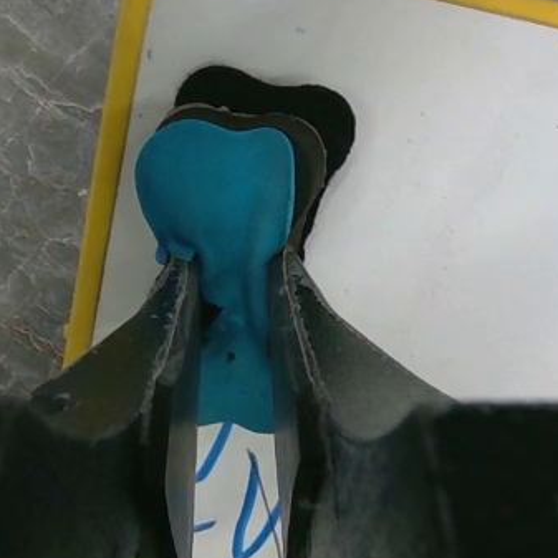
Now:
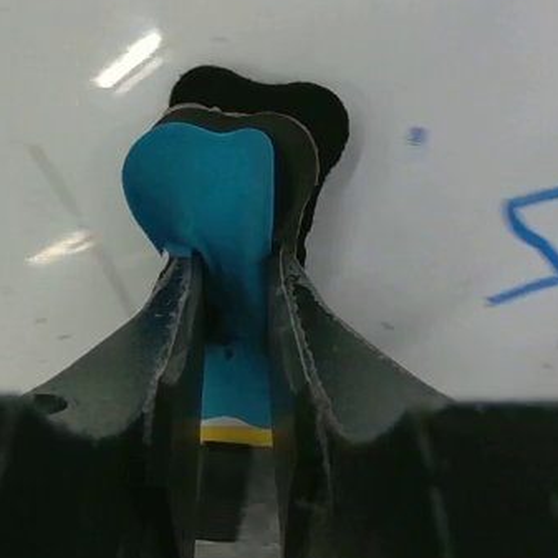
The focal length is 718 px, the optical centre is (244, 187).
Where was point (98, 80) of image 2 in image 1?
hidden
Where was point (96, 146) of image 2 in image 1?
hidden
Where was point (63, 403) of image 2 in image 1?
on the gripper
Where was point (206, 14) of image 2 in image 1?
[420, 342]
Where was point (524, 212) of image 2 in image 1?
out of view
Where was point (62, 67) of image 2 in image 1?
hidden
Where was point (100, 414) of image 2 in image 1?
on the gripper
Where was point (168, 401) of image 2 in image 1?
on the gripper
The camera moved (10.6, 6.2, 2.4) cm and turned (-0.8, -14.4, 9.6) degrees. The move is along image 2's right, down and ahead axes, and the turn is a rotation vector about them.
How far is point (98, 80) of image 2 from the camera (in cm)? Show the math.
In image 1: hidden, so can't triangulate
Estimated depth ≈ 15.4 cm
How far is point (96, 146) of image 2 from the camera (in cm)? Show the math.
In image 1: hidden, so can't triangulate
Estimated depth ≈ 15.9 cm
